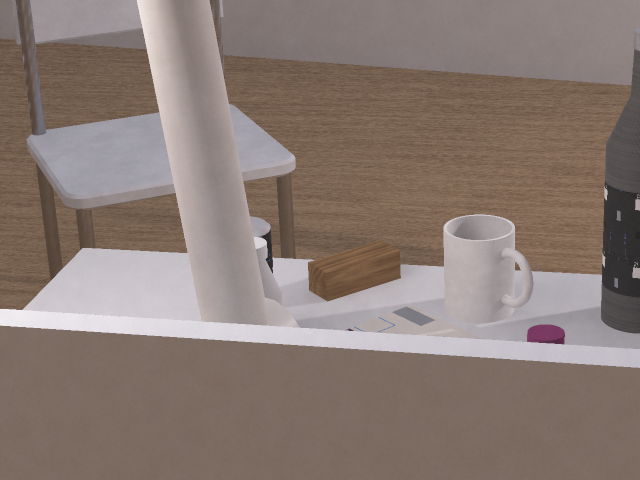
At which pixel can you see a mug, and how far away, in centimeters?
(482, 269), 148.6 centimeters

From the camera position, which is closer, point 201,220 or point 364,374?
point 364,374

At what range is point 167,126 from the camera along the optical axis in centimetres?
113.6

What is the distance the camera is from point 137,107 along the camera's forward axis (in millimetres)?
4644

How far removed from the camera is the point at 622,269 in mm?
1453

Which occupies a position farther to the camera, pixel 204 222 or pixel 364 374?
pixel 204 222

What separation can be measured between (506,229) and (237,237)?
0.448 m

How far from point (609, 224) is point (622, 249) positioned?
2.8 centimetres

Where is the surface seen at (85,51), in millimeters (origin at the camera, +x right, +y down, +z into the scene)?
(-848, -682, 5314)

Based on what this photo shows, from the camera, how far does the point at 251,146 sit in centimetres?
279.9

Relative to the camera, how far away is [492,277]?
1491 millimetres

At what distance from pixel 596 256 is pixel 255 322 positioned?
2314 millimetres

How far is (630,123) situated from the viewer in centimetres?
140.9

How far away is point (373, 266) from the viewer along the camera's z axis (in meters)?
1.597

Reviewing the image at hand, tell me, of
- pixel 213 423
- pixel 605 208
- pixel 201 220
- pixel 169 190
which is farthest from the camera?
pixel 169 190

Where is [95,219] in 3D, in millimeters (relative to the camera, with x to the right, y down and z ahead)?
(-574, -52, 3755)

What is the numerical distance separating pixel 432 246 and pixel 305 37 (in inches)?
67.70

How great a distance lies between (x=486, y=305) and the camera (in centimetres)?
150.2
